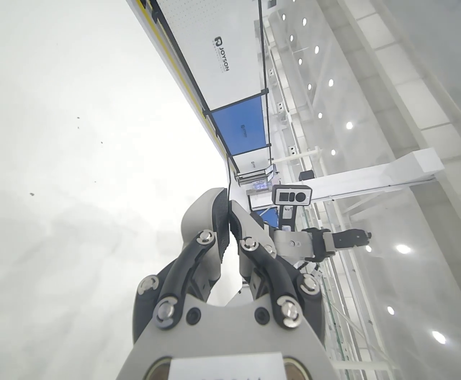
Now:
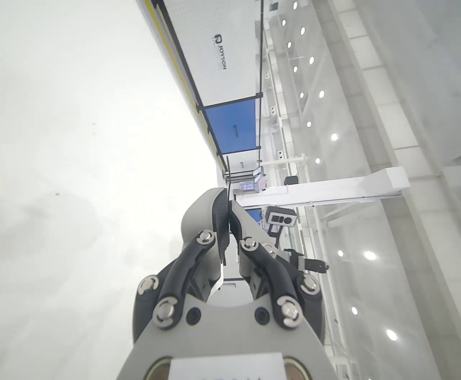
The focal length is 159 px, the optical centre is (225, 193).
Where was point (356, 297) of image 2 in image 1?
[391, 295]
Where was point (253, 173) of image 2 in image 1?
[265, 172]
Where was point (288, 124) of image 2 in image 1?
[298, 118]
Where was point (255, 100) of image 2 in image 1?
[260, 98]
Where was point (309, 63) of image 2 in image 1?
[314, 53]
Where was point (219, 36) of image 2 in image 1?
[219, 38]
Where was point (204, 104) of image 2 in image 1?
[211, 108]
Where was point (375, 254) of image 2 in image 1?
[409, 247]
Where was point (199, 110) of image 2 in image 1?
[206, 115]
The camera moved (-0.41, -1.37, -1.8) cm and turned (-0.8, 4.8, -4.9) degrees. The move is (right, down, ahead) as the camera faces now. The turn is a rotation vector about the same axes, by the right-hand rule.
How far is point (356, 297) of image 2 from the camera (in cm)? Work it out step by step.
In image 1: (391, 295)
Lens distortion: small
With the camera's turn undone = (391, 295) rotated by (0.8, -4.8, 4.9) degrees = (356, 296)
Shift in y = 296 − 297 = -1 px, too small to triangulate
Depth ≈ 353.1 cm
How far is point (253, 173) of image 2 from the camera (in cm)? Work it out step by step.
In image 1: (265, 172)
Lens distortion: small
With the camera's turn undone = (265, 172) rotated by (0.8, -4.8, 4.9) degrees = (253, 173)
Shift in x = 253 − 253 = 0 px, too small to triangulate
Depth ≈ 335.6 cm
